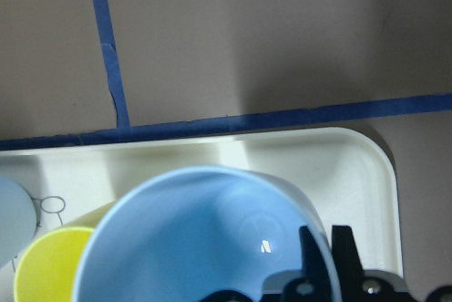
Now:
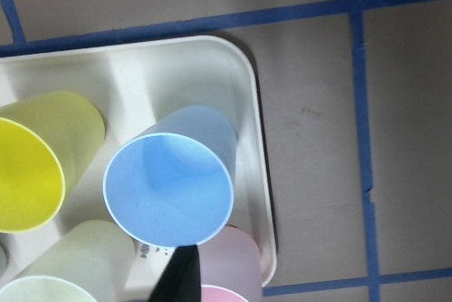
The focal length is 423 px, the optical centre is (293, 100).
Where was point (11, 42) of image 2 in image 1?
[114, 126]
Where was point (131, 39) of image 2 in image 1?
[247, 128]
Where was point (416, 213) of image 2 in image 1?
out of view
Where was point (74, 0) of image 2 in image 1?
[188, 83]
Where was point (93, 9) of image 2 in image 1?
[207, 93]
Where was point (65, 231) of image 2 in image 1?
out of view
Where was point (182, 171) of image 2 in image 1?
hidden
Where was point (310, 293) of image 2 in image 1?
out of view
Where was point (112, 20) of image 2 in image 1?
[227, 106]
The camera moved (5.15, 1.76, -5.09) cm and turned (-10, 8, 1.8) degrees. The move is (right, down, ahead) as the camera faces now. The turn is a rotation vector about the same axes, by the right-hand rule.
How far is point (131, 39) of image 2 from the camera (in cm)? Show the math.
Same point in image 1: (247, 128)
Lens distortion: small
Corrected for the turn = (247, 128) rotated by (10, -8, -1.8) degrees = (185, 56)
Parallax in x = 185 - 131 = 54 px
Pixels from centre = 185 - 293 = -108 px
Depth = (focal length * move right - pixels from centre * move ahead) / parallax = (423 * 5.15 - (-108) * (-5.09)) / 54 = (2178.45 - 549.72) / 54 = 1628.73 / 54 = 30.2 cm
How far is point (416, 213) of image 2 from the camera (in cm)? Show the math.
Same point in image 1: out of view, so can't triangulate
Estimated depth ~ 34.9 cm
